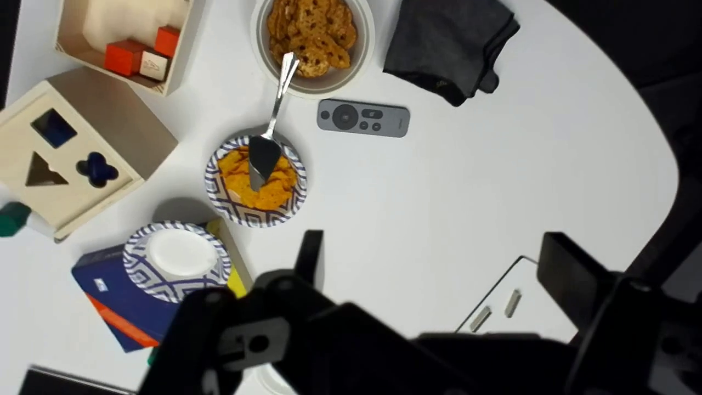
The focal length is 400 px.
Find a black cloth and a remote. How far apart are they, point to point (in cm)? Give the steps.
Black cloth: at (447, 46), depth ≈ 55.5 cm
Remote: at (363, 118), depth ≈ 60.2 cm
Offset across the image ≈ 14.6 cm
Depth offset = 60.2 - 55.5 = 4.7 cm
Total distance = √(offset across the image² + depth offset²) = √(14.6² + 4.7²) = 15.3 cm
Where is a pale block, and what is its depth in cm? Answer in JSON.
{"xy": [154, 65], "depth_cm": 51.8}
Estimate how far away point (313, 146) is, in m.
0.62
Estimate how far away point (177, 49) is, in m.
0.49
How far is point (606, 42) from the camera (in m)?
1.38
